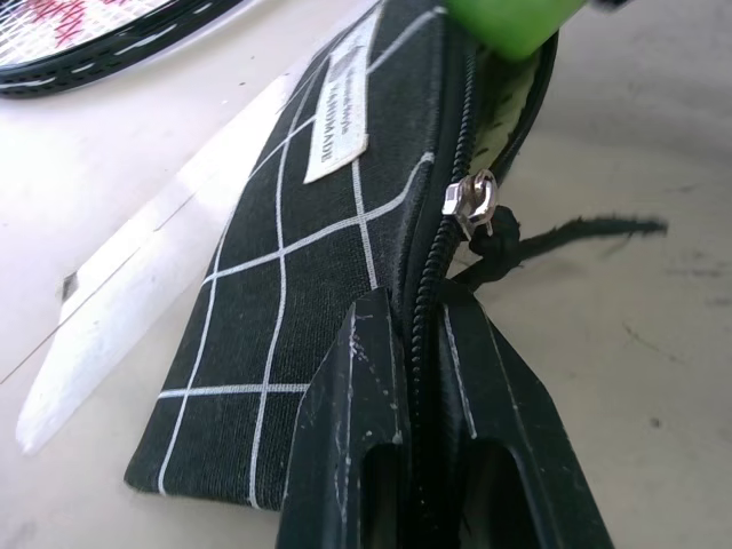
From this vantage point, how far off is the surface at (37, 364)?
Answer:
0.184 metres
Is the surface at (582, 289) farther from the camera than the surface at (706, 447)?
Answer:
yes
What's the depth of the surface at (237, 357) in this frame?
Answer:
0.135 metres
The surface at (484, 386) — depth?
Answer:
0.062 metres
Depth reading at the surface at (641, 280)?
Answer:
0.125 metres
